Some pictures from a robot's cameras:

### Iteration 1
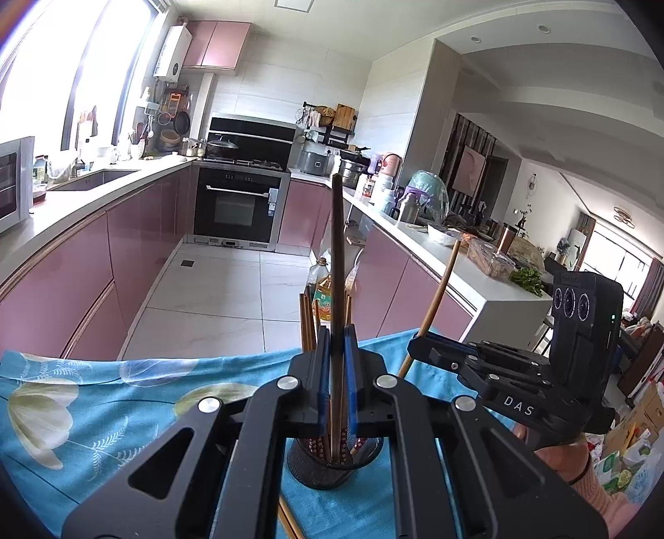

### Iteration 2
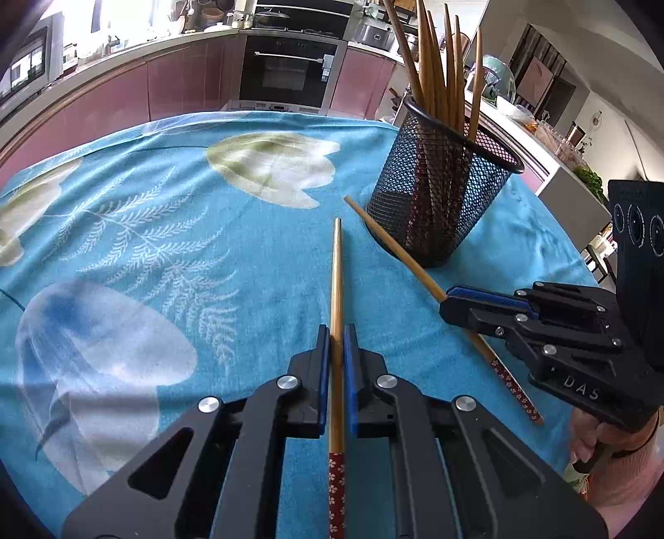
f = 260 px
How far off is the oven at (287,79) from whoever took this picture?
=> 1.74 meters
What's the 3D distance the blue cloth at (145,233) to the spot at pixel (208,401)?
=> 0.13 meters
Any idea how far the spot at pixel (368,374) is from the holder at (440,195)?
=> 0.11 meters
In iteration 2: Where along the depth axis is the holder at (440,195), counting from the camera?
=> 0.14 meters
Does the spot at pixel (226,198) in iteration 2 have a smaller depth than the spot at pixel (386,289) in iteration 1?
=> Yes
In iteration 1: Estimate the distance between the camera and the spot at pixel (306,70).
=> 2.16 meters
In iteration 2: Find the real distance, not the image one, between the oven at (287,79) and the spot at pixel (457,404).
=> 2.41 meters
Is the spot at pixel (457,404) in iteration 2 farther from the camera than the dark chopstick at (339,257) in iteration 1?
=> No
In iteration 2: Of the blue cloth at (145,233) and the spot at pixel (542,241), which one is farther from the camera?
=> The spot at pixel (542,241)
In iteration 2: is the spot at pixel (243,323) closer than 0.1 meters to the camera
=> No
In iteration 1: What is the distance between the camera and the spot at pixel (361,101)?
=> 2.48 meters
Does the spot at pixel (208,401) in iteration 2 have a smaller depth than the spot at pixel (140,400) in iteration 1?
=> Yes
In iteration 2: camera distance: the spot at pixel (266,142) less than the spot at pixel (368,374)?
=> No
